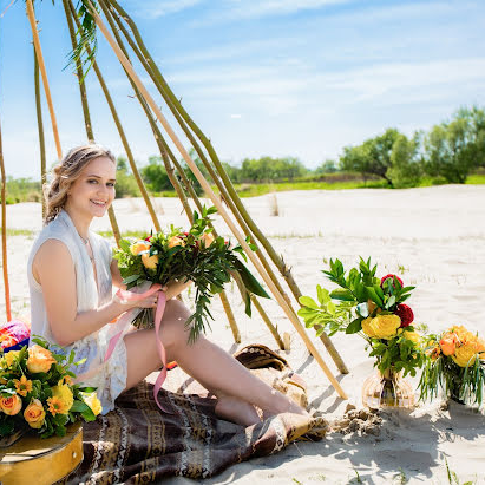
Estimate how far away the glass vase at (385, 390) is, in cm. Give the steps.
Endpoints: (361, 394), (415, 394)
Actual span ≈ 24.8 cm
Span in the image = 415 - 361 = 54 px
Focal length ≈ 570 px
Distance from the camera = focal length * actual span / span in the image = 570 * 24.8 / 54 = 261.8 cm
